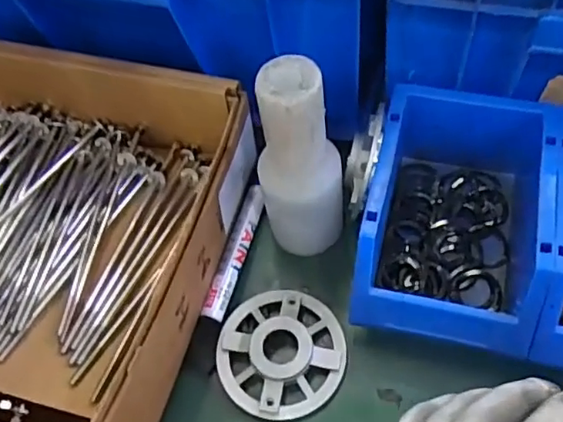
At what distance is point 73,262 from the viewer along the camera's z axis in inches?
14.16

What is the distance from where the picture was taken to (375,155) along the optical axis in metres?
0.348

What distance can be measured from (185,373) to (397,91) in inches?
8.93

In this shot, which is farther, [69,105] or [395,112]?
[69,105]

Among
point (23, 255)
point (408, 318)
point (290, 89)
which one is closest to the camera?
point (290, 89)

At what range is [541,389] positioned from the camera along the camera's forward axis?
240 millimetres

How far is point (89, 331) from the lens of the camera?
334mm

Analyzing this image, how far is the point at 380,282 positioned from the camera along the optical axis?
1.199 ft

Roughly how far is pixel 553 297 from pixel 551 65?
5.85 inches

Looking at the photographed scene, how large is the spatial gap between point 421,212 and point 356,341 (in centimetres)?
10.1

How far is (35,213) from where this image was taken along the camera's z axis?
1.273ft

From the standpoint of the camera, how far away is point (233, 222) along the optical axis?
0.401 meters

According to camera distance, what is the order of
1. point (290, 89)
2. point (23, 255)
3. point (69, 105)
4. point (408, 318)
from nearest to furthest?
point (290, 89), point (408, 318), point (23, 255), point (69, 105)

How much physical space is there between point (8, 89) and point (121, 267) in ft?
0.610

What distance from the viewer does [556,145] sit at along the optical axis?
13.08 inches

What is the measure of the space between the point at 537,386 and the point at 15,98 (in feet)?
1.355

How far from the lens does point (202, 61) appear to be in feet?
1.299

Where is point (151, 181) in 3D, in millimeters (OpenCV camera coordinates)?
(-91, -21, 403)

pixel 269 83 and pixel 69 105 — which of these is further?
pixel 69 105

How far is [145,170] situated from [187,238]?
108 millimetres

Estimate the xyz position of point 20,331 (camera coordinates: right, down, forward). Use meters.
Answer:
(-0.152, 0.070, 0.339)

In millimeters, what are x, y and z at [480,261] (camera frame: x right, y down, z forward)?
(134, 34, 373)
